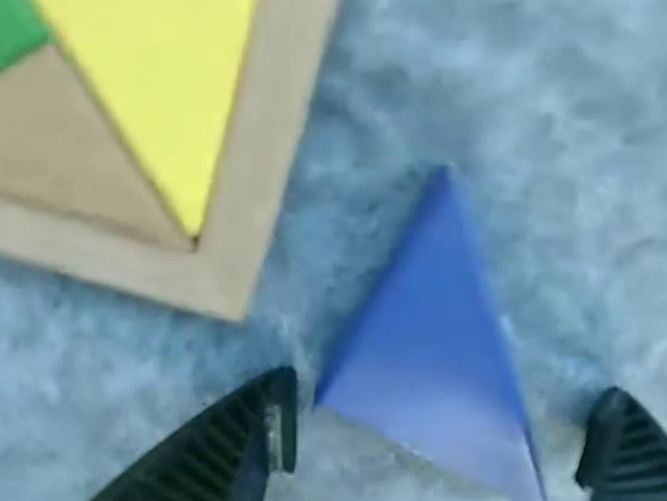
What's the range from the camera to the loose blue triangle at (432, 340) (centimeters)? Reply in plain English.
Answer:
The estimated depth of the loose blue triangle at (432, 340) from the camera is 11 centimeters.
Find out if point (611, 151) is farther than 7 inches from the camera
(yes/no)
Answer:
no
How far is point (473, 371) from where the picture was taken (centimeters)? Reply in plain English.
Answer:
Point (473, 371) appears at a camera distance of 11 centimeters.
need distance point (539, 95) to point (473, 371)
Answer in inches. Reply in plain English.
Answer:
The distance separating point (539, 95) and point (473, 371) is roughly 2 inches.
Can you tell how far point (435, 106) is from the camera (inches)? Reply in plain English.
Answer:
The estimated depth of point (435, 106) from the camera is 4 inches.
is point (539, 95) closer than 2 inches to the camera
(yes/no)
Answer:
no
